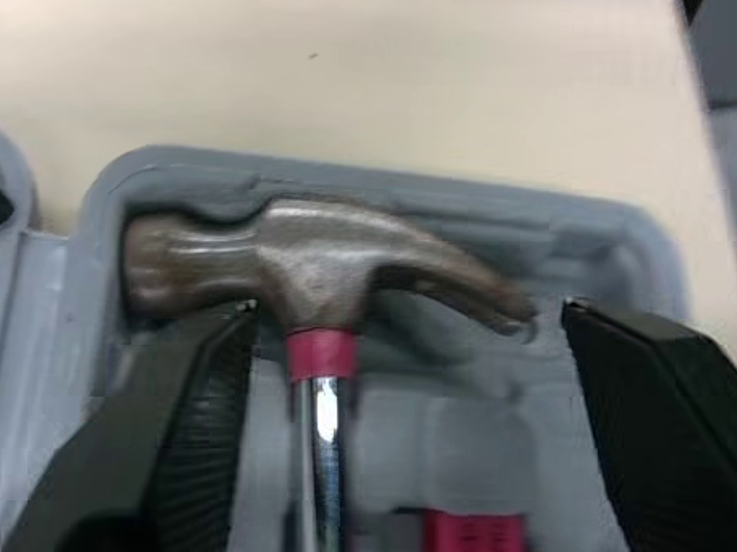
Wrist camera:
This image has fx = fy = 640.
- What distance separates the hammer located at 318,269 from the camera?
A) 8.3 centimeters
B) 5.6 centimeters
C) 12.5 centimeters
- C) 12.5 centimeters
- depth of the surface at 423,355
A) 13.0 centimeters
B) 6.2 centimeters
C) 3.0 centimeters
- A) 13.0 centimeters
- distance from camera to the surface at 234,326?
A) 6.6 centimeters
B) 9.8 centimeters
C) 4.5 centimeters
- B) 9.8 centimeters
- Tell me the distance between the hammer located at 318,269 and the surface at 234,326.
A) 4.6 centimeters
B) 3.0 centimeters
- B) 3.0 centimeters
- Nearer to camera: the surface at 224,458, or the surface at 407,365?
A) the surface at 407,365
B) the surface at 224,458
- B) the surface at 224,458
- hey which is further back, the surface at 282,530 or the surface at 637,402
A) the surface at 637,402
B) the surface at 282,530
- B) the surface at 282,530
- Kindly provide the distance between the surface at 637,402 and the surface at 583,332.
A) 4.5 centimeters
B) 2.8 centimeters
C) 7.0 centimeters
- B) 2.8 centimeters
